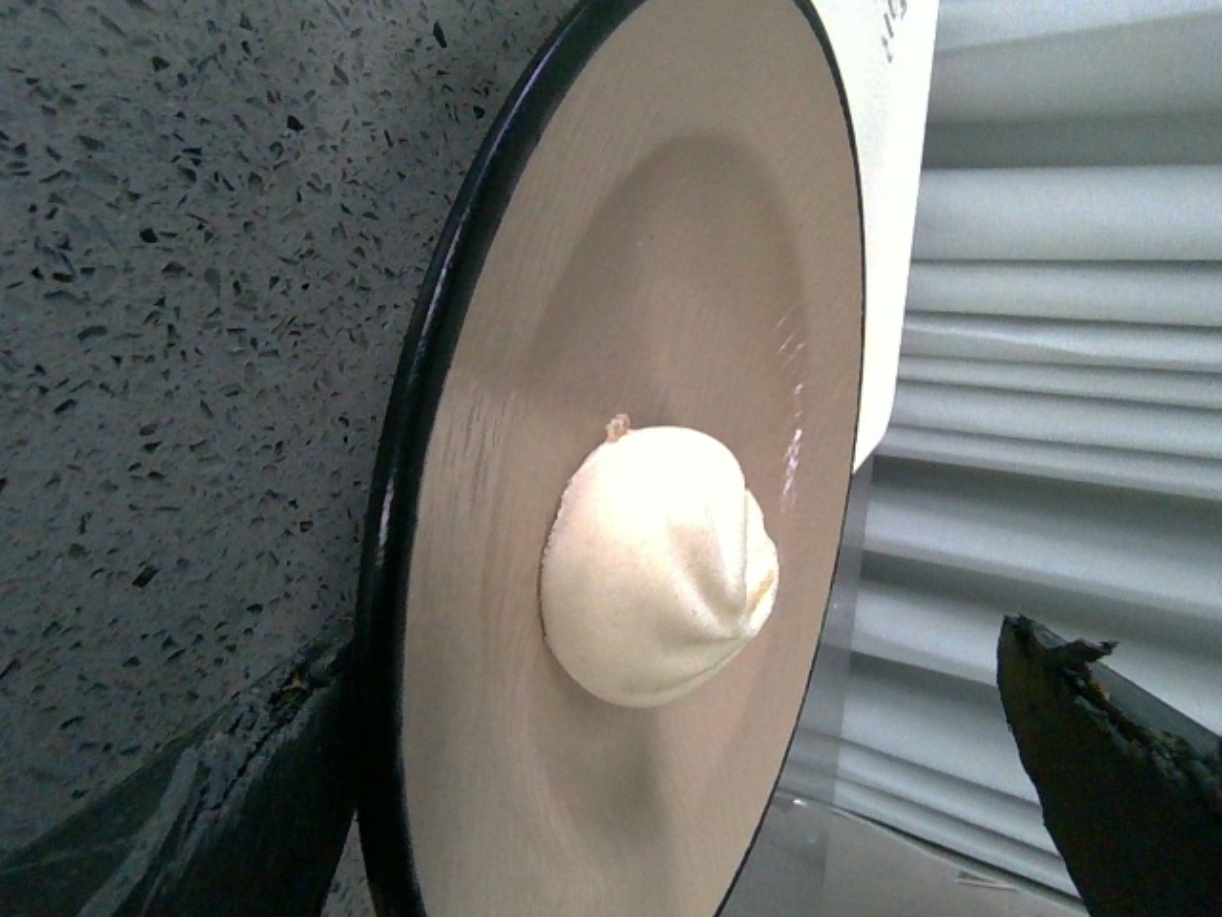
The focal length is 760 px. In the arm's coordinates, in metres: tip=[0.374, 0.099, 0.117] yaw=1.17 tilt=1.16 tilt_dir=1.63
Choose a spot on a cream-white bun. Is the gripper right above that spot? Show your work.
Cream-white bun: pixel (659, 577)
Going straight down, the gripper lands at: (311, 577)
Offset right in the image ≈ 0.032 m
Offset up in the image ≈ -0.001 m
Image right, in the arm's axes = (cos(yaw), sin(yaw)) = (cos(1.17), sin(1.17)) = (0.390, 0.921)
Image up, in the arm's axes = (-sin(yaw), cos(yaw)) = (-0.921, 0.390)
Move = offset right * image right + offset up * image up = 0.032 * (0.390, 0.921) + (-0.001) * (-0.921, 0.390) = (0.013, 0.029) m
Target = tip + move = (0.374, 0.099) + (0.013, 0.029) = (0.387, 0.128) m
Length of the move = sqrt(0.013^2 + 0.029^2) = 0.032 m
Lined up (within 0.02 m)? 0.032 >= 0.02, so no
